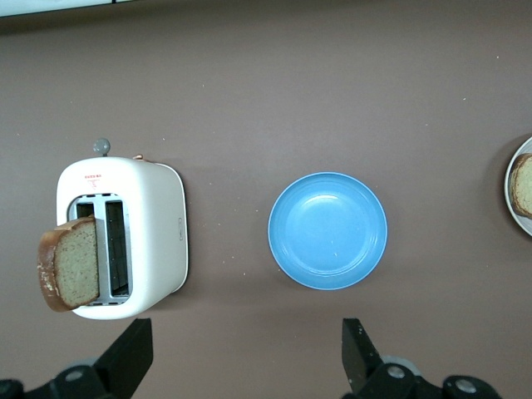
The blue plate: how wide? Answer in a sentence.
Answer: For the blue plate, the width is 20.0cm.
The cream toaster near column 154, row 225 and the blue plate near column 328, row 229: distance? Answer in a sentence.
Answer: As the crow flies, the cream toaster to the blue plate is 28.4cm.
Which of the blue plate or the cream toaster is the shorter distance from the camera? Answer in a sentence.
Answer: Of the blue plate and the cream toaster, the lower depth value goes to the cream toaster.
